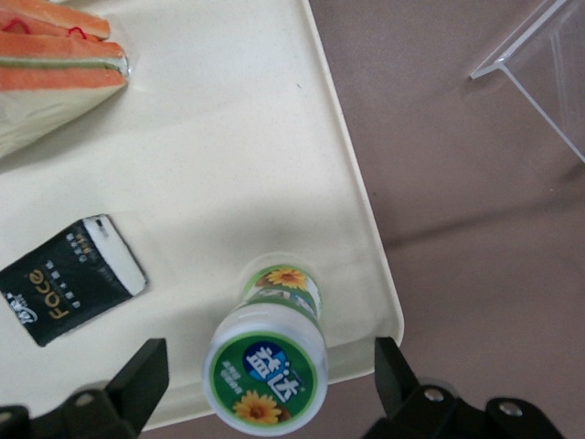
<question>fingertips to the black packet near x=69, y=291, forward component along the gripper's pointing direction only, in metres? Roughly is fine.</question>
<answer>approximately 0.05 metres</answer>
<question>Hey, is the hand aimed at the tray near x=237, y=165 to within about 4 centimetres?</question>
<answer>no</answer>
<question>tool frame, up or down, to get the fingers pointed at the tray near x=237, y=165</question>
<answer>up</answer>
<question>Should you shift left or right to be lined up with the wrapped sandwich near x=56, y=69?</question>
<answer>left</answer>
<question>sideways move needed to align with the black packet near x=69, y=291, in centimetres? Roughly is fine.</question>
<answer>12 centimetres to the left</answer>
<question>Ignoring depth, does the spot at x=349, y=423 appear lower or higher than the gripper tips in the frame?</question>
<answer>lower</answer>
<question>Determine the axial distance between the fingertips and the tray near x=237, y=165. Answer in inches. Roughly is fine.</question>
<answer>approximately 3 inches</answer>
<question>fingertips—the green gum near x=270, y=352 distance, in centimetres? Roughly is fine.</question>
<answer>approximately 1 centimetre</answer>
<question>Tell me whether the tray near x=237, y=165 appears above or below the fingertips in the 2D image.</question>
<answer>above</answer>
